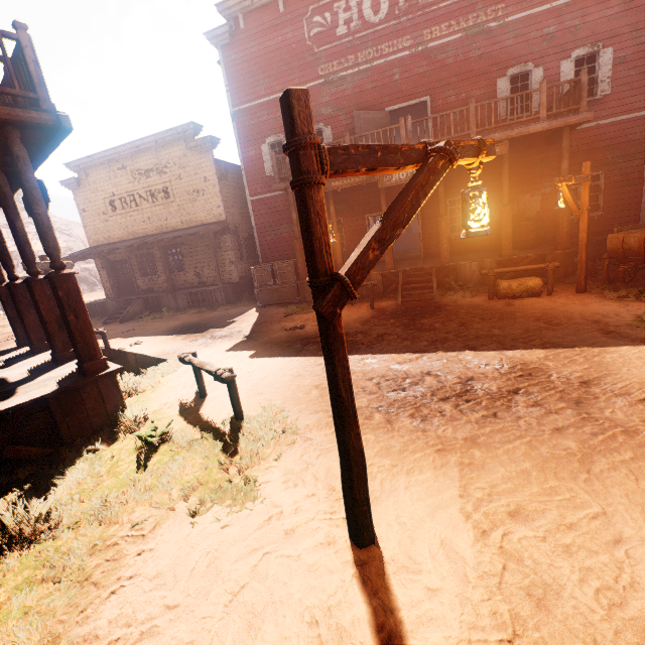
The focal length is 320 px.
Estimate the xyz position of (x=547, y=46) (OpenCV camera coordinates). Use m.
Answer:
(7.95, -9.73, 11.38)

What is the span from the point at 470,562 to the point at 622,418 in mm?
2808

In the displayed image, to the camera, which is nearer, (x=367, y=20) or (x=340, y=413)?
(x=340, y=413)

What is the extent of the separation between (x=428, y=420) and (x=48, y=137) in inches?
278

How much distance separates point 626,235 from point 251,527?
1027 centimetres

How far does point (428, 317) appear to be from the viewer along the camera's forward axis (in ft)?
29.4

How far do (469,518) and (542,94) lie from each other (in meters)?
11.8

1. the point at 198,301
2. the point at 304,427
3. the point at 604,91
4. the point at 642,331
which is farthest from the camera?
the point at 198,301

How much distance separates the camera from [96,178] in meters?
18.6

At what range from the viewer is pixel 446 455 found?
3.63 meters

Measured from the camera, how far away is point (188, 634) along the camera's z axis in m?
2.27

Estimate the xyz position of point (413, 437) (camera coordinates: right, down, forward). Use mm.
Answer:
(1136, 1437, 4016)

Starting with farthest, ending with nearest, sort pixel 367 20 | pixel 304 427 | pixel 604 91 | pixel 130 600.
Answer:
1. pixel 367 20
2. pixel 604 91
3. pixel 304 427
4. pixel 130 600

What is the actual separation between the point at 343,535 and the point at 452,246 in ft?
44.6

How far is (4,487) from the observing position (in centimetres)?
427

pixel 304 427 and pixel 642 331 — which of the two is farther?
pixel 642 331

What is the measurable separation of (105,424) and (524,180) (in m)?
15.5

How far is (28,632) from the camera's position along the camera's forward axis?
96.7 inches

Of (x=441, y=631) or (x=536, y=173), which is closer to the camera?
(x=441, y=631)

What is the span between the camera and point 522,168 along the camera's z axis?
12.6m

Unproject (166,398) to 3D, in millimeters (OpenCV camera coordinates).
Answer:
(-3055, 1493, 6328)

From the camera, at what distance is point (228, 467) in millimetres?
3980

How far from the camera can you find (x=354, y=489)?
2576 mm
